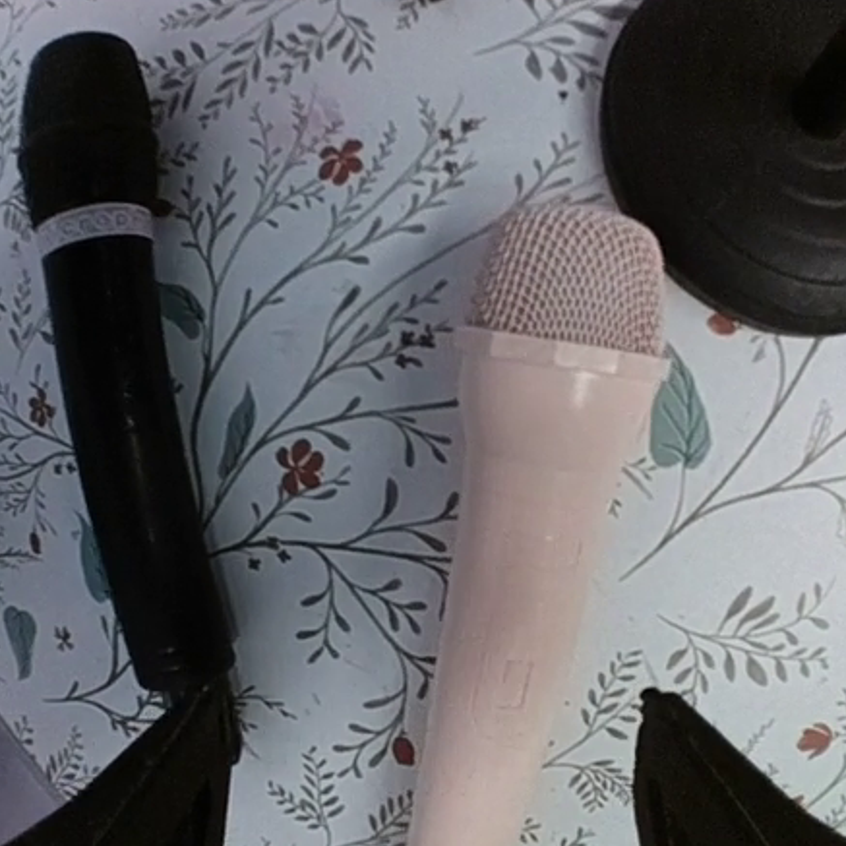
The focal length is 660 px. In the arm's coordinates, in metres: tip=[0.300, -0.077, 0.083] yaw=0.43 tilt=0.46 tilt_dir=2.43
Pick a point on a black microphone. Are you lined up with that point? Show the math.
Black microphone: at (88, 134)
Going straight down, the gripper lands at: (476, 616)
Gap right in the picture ≈ -0.111 m
Gap up in the picture ≈ 0.125 m
Picture right, in the arm's axes = (cos(yaw), sin(yaw)) = (cos(0.43), sin(0.43)) = (0.909, 0.417)
Picture up, in the arm's axes = (-sin(yaw), cos(yaw)) = (-0.417, 0.909)
Move = gap right · picture right + gap up · picture up = -0.111 · (0.909, 0.417) + 0.125 · (-0.417, 0.909) = (-0.153, 0.067) m
Goal = tip + move = (0.300, -0.077) + (-0.153, 0.067) = (0.147, -0.010) m
Length of the move = √((-0.153)² + 0.067²) = 0.167 m
Lined up (within 0.02 m)? 0.167 ≥ 0.02, so no
